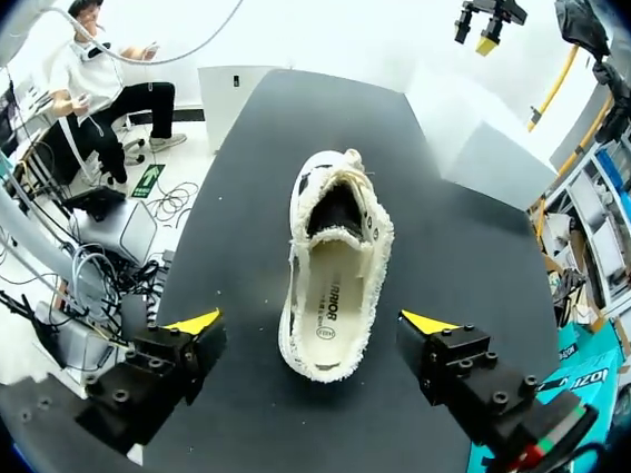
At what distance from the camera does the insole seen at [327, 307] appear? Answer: 8.4 inches
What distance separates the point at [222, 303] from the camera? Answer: 8.7 inches
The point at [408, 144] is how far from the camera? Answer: 16.6 inches
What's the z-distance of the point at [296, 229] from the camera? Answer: 6.6 inches
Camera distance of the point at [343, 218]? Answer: 7.6 inches
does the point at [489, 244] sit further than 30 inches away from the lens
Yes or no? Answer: no
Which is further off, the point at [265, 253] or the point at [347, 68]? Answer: the point at [347, 68]
